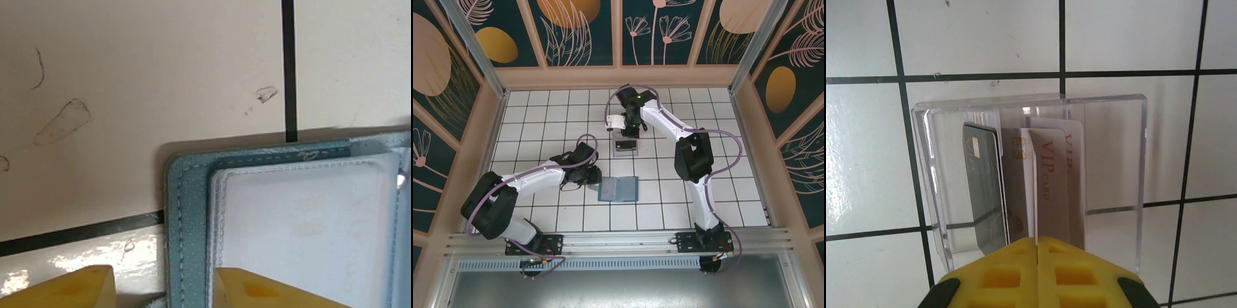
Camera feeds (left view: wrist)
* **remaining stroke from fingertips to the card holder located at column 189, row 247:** 0.029 meters.
